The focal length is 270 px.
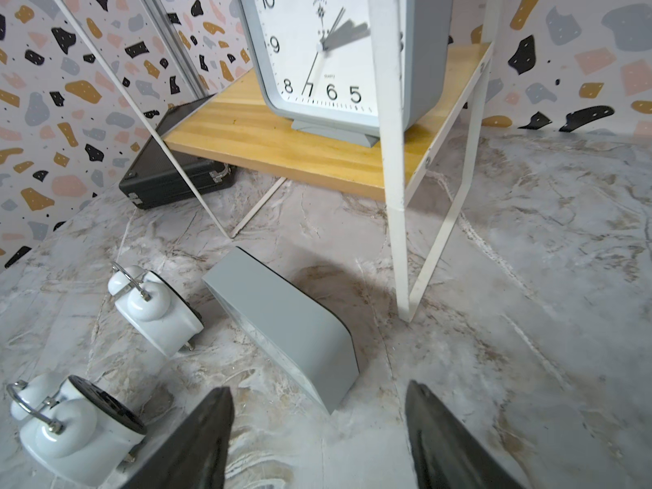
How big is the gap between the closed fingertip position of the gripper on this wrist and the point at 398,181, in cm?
10.8

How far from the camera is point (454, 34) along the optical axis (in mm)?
407

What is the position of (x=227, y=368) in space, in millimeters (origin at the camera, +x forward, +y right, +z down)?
(298, -108, 126)

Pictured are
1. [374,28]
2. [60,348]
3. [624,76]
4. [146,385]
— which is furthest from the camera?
[60,348]

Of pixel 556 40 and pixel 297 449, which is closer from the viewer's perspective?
pixel 297 449

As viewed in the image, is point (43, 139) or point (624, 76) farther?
point (43, 139)

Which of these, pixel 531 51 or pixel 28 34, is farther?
pixel 28 34

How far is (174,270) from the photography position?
1.364ft

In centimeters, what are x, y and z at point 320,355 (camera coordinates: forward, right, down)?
(18.2, -0.4, 6.9)

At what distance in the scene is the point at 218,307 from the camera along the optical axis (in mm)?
352

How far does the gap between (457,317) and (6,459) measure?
51.1 centimetres

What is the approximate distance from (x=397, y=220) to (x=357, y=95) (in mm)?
88

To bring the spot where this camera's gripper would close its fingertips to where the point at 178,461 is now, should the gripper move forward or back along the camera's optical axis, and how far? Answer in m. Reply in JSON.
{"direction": "back", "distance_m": 0.033}

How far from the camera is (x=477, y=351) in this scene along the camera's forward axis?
0.248 meters

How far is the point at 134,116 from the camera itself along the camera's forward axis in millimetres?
706

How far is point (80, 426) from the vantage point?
204 mm

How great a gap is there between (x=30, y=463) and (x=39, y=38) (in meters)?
0.713

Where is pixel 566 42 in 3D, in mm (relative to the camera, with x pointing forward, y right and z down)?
(352, 304, -238)

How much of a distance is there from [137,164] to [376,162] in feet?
1.794

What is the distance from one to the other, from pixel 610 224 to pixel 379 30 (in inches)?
13.25

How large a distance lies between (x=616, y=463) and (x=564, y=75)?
0.414 m

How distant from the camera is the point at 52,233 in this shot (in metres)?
0.580

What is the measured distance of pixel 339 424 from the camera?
0.241m

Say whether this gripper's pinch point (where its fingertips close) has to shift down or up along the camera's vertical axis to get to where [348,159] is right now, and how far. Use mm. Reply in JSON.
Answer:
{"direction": "up", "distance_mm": 107}

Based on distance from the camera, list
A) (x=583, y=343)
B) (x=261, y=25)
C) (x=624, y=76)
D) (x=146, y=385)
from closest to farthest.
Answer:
(x=261, y=25), (x=583, y=343), (x=146, y=385), (x=624, y=76)

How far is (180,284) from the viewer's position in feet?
1.291

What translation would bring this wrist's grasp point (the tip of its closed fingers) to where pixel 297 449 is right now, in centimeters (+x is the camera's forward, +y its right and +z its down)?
(14.2, -2.3, 11.5)
